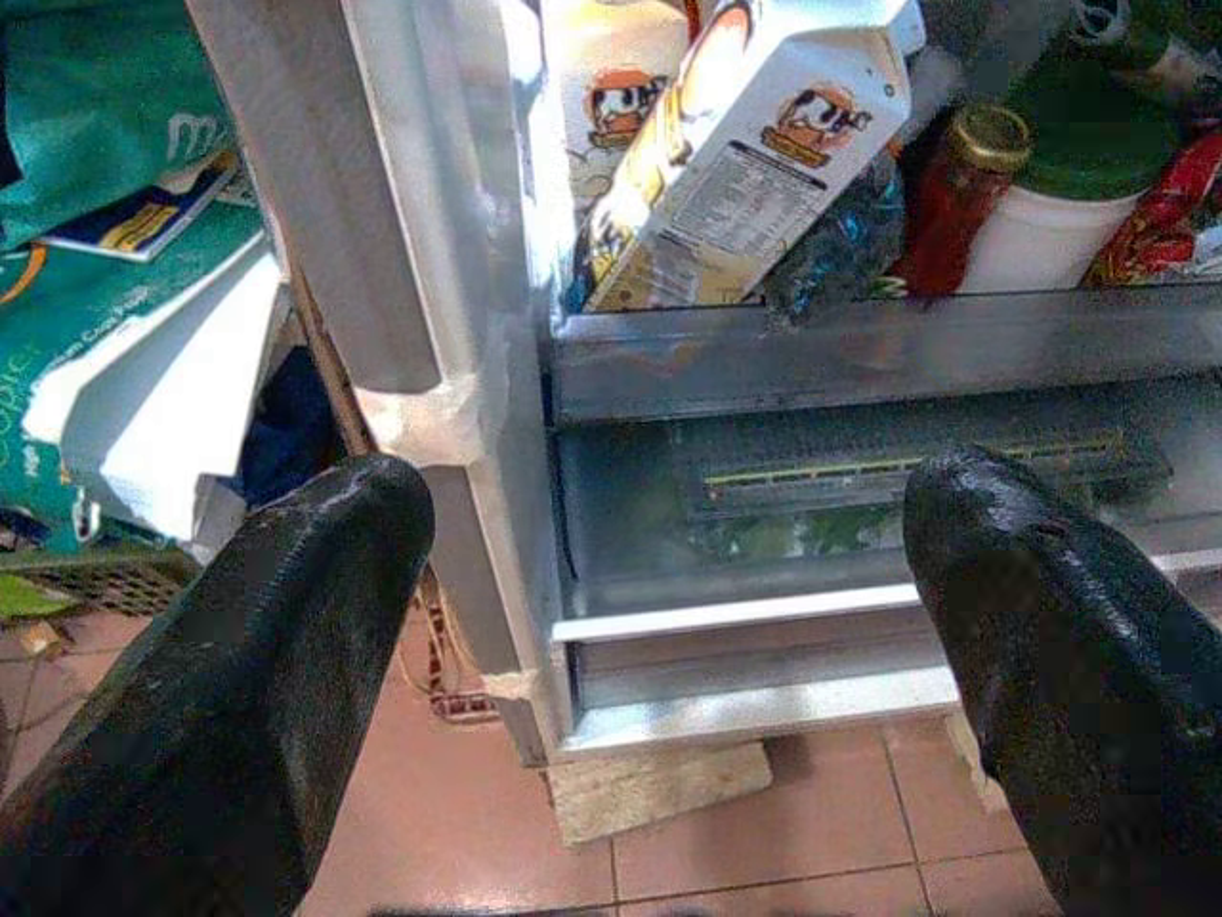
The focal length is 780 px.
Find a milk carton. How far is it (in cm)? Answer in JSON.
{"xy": [787, 96], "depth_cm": 29.0}
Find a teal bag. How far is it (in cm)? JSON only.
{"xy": [111, 106], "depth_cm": 37.6}
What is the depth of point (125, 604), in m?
0.694
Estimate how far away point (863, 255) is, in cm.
36.6
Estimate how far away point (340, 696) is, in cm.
7.6
